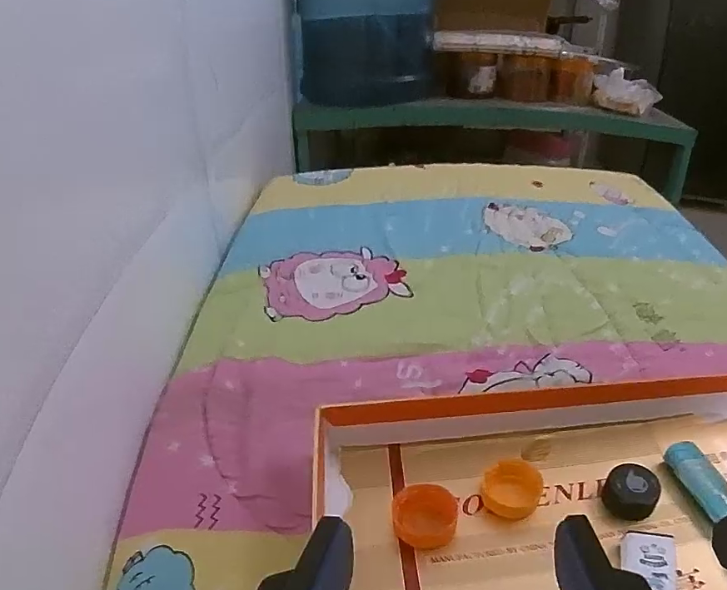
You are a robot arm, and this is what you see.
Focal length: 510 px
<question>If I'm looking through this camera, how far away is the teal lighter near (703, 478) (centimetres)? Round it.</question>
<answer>21</answer>
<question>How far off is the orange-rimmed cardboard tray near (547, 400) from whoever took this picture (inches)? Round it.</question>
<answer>10</answer>
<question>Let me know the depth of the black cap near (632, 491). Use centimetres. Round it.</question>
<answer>21</answer>
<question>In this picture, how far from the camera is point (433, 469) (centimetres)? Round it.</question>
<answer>24</answer>
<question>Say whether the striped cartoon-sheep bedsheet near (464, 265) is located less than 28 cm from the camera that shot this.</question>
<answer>Nope.</answer>
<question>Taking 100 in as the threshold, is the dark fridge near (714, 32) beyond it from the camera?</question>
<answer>Nope.</answer>
